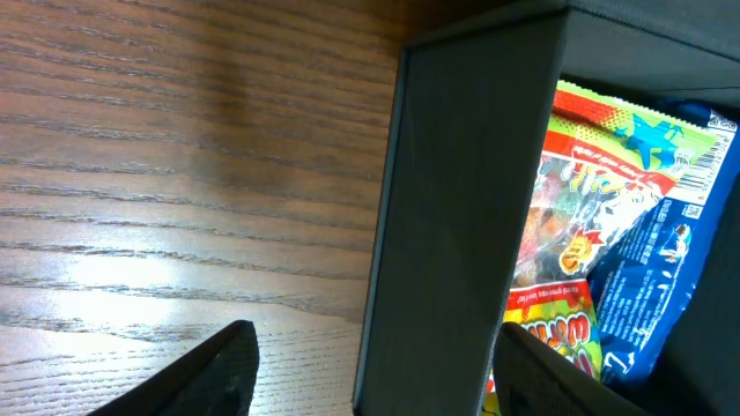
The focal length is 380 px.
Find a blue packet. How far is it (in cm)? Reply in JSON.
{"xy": [643, 277], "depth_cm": 19.8}
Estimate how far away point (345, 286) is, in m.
0.174
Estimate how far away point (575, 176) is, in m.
0.174
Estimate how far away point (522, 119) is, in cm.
9.4
